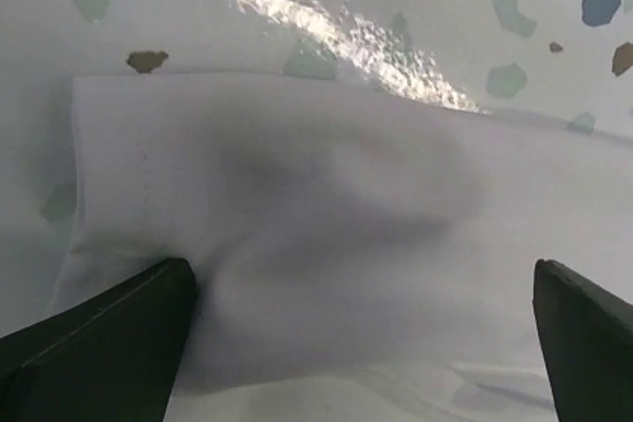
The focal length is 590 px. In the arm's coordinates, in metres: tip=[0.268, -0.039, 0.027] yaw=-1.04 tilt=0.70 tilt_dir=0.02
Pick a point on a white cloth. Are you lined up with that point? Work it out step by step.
White cloth: at (354, 226)
Spot straight below the gripper: (339, 249)
Error right in the image ≈ 0.005 m
Error up in the image ≈ 0.006 m
Image right, in the arm's axes = (cos(yaw), sin(yaw)) = (cos(-1.04), sin(-1.04)) = (0.506, -0.862)
Image up, in the arm's axes = (-sin(yaw), cos(yaw)) = (0.862, 0.506)
Move = error right × image right + error up × image up = 0.005 × (0.506, -0.862) + 0.006 × (0.862, 0.506) = (0.008, -0.001) m
New position = tip + move = (0.268, -0.039) + (0.008, -0.001) = (0.276, -0.040) m
Length of the move = √(0.008² + (-0.001)²) = 0.008 m
Lined up (within 0.02 m)? 0.008 < 0.02, so yes
